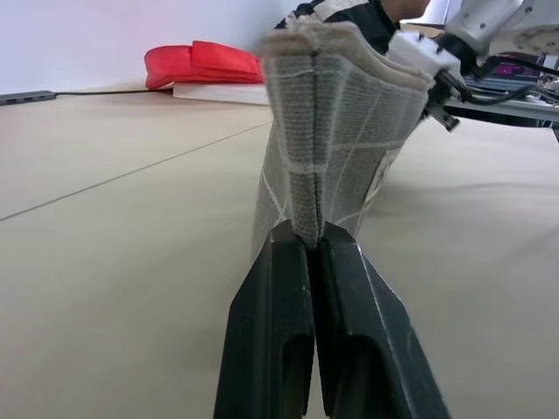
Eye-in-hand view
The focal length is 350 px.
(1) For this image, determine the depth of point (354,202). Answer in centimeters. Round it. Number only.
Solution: 14
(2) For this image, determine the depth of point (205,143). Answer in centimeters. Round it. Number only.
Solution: 41
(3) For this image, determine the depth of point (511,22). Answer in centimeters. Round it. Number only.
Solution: 29
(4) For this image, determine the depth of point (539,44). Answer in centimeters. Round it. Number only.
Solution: 30
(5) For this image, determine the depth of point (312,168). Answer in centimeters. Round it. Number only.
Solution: 7
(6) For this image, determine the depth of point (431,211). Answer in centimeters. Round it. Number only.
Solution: 28
